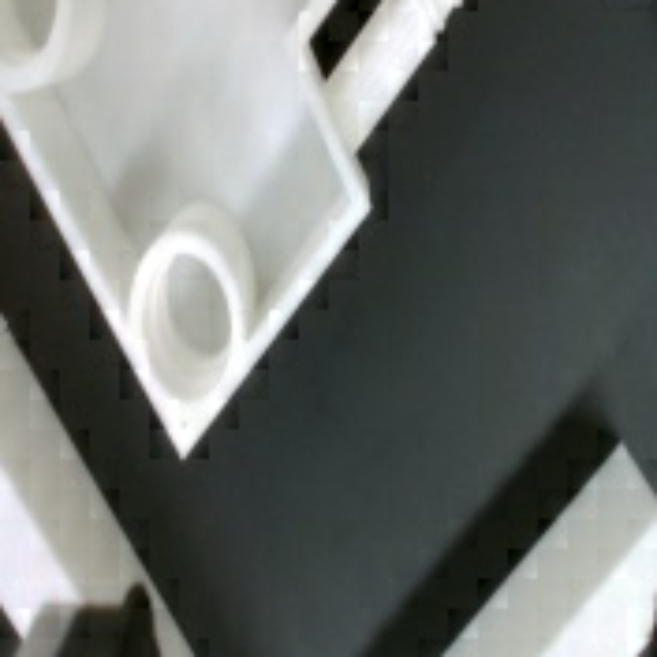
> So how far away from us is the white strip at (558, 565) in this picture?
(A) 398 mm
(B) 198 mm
(B)
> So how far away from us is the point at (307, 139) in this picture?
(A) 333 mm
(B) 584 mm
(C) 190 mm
(C)
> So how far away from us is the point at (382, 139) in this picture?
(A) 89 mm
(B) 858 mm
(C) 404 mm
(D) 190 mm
(D)
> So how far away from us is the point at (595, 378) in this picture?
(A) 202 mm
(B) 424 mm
(A)
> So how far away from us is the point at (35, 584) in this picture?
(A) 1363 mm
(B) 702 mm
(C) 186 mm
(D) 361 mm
(C)
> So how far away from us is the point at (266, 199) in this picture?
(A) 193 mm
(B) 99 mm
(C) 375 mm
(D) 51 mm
(A)
